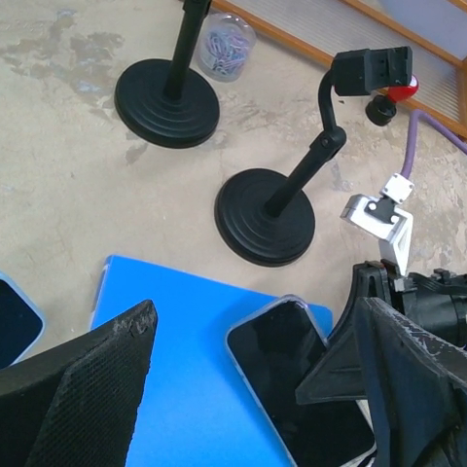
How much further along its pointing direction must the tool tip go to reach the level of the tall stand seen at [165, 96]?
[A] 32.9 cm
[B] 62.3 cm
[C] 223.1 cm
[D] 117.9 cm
A
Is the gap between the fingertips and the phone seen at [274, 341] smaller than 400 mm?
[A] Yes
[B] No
A
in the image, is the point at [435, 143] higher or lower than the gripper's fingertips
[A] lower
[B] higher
B
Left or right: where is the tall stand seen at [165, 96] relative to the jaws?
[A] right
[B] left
B
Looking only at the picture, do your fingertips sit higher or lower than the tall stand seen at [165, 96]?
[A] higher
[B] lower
B
